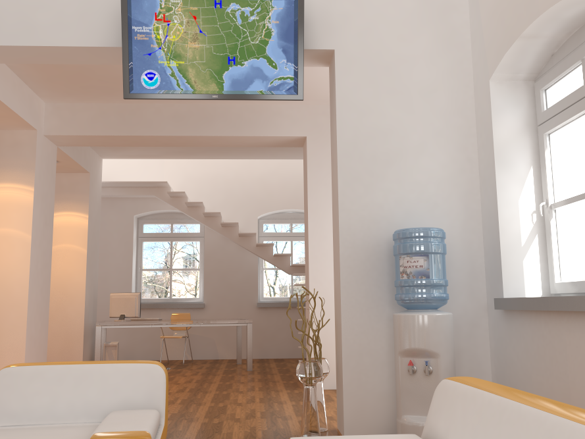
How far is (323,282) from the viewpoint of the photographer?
687cm

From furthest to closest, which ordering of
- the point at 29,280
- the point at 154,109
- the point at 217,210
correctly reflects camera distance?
the point at 217,210, the point at 154,109, the point at 29,280

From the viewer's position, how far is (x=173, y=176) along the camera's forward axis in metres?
10.9

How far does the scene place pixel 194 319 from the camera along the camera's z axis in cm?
905

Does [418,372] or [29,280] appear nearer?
[418,372]

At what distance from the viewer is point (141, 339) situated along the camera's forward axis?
10452 mm

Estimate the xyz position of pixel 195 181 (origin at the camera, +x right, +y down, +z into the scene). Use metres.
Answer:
(-1.83, -0.71, 10.93)

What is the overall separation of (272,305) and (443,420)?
836 cm

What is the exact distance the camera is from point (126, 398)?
122 inches

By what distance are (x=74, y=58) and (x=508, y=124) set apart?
11.5 feet

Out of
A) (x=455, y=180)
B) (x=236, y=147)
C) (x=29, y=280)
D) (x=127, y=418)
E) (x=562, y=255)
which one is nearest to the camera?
(x=127, y=418)

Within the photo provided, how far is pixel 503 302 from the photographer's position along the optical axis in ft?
13.2

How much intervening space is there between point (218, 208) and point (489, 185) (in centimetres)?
707

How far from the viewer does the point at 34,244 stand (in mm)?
6613

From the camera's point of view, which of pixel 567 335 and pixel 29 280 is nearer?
pixel 567 335

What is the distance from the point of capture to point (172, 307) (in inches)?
413

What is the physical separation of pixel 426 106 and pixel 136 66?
7.52 ft

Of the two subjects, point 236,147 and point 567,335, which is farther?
point 236,147

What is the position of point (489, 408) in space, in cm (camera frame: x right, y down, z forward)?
(67, 64, 201)

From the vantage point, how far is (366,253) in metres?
4.47

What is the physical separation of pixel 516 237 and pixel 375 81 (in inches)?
63.5

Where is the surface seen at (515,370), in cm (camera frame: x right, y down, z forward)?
(152, 103, 400)

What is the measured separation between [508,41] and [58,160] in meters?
6.25
